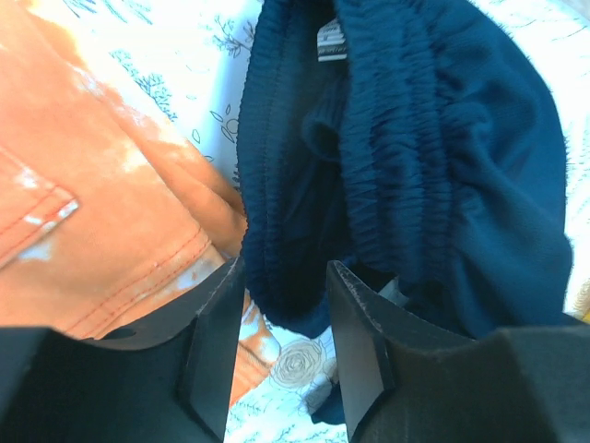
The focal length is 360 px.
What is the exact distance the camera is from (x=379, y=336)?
0.072 metres

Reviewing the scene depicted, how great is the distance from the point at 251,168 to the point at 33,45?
8.9cm

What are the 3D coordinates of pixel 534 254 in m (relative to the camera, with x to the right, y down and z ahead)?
(0.089, 0.011, 0.129)

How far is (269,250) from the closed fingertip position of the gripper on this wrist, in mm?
19

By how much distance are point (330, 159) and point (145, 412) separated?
12.7cm

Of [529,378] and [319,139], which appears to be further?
[319,139]

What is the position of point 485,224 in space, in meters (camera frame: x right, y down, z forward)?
(0.072, 0.000, 0.132)

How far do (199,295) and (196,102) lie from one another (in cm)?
11.0

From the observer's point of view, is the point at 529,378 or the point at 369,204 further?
the point at 369,204

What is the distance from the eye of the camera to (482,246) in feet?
0.422

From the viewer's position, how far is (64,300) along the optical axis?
15.0 centimetres

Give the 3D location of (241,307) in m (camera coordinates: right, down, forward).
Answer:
(-0.018, 0.032, 0.140)

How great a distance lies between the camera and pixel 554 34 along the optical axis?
9.29 inches

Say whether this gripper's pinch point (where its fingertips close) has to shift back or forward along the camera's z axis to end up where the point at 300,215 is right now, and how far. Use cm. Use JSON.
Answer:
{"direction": "forward", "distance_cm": 2.1}

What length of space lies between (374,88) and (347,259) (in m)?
0.076

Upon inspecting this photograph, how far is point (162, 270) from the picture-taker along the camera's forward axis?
15.9cm

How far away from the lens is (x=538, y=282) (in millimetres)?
128

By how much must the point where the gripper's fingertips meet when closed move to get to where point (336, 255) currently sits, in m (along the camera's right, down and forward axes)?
(0.025, -0.003, 0.026)

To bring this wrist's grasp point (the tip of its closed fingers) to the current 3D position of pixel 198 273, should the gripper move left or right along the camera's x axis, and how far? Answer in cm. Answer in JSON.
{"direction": "left", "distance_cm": 3.9}

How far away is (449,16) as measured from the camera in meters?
0.143

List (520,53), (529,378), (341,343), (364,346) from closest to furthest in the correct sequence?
(529,378) → (364,346) → (341,343) → (520,53)

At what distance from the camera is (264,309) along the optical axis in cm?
17.4

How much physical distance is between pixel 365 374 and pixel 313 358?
0.182 metres

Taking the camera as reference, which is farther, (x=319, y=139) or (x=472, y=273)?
(x=319, y=139)

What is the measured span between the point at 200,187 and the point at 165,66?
2.29 inches

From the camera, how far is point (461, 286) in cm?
13.2

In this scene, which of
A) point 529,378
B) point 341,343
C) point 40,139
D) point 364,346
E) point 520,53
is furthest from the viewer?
point 520,53
